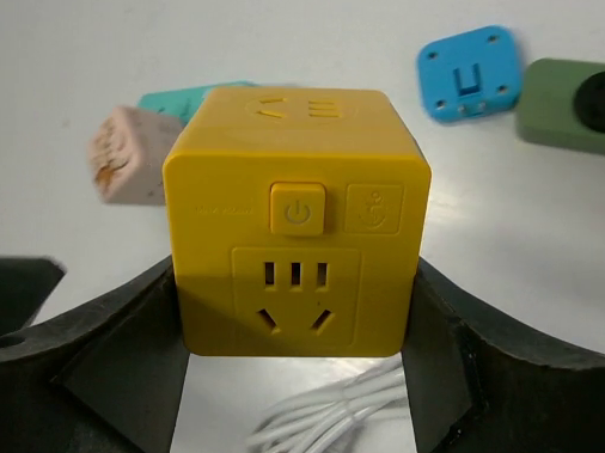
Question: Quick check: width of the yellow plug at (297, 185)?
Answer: roughly 5.7 centimetres

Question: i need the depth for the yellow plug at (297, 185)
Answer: About 10.0 centimetres from the camera.

